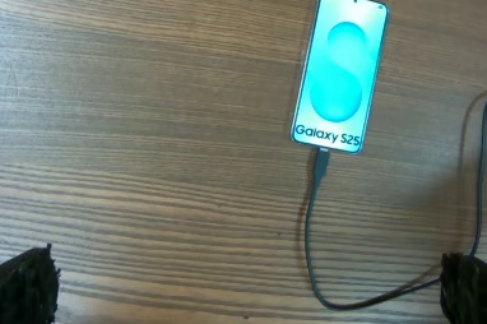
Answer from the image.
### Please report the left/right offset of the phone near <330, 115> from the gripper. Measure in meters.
Something like 0.07 m to the right.

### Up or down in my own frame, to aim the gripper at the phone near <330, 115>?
The gripper should go down.

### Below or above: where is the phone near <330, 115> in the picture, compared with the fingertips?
The phone near <330, 115> appears above the fingertips in the picture.

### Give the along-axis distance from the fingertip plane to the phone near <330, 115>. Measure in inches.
11 in ahead.

